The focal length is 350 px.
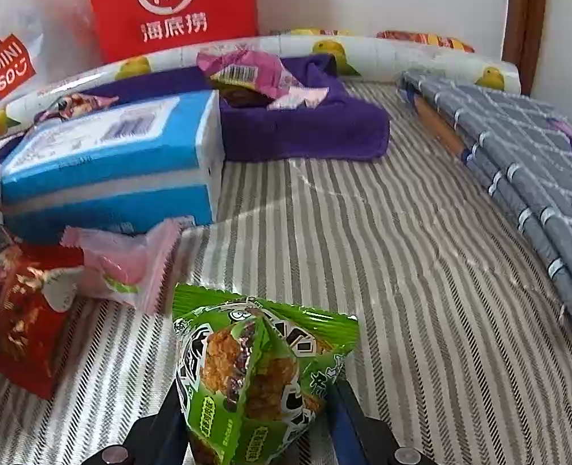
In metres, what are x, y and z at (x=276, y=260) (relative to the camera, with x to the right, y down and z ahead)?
(-0.005, 0.014, 0.177)

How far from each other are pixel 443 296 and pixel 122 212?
17.9 centimetres

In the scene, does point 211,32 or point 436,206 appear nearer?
point 436,206

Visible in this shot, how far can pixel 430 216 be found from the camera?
20.9 cm

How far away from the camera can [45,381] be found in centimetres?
11.9

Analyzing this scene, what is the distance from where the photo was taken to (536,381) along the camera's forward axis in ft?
0.396

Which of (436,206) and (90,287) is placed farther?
(436,206)

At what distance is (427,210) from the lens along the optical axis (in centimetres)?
21.3

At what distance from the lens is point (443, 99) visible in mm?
284

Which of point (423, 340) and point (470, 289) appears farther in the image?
point (470, 289)

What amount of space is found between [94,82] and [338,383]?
47.5 centimetres

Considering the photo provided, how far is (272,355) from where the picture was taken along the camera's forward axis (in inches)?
3.44

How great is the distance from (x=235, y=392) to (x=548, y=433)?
13.8 centimetres

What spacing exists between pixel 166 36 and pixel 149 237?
0.402 meters

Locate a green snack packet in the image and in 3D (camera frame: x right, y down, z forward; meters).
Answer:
(254, 367), at (-0.007, 0.032, 0.080)

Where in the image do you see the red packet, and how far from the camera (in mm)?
(32, 310), 122 mm

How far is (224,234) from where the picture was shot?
19.4cm

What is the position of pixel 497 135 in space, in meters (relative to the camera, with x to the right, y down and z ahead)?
(0.164, -0.083, 0.232)

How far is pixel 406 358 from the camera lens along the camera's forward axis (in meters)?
0.134

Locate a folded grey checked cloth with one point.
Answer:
(567, 208)
